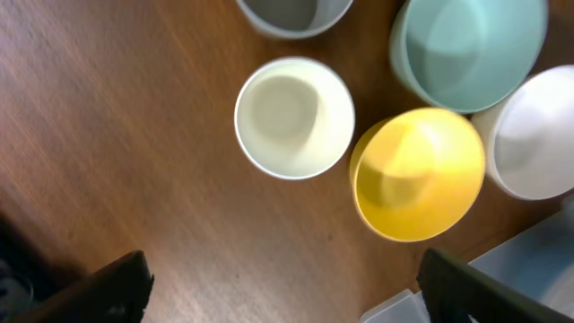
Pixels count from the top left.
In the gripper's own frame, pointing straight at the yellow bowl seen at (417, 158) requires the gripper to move down.
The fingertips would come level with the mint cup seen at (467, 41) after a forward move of 22 centimetres.
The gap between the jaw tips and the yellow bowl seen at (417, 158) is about 24 centimetres.
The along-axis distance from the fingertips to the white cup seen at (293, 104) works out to 18 centimetres.
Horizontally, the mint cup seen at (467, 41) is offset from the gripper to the right.
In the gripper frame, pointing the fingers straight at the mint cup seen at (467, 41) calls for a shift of 17 centimetres right and 5 centimetres up.
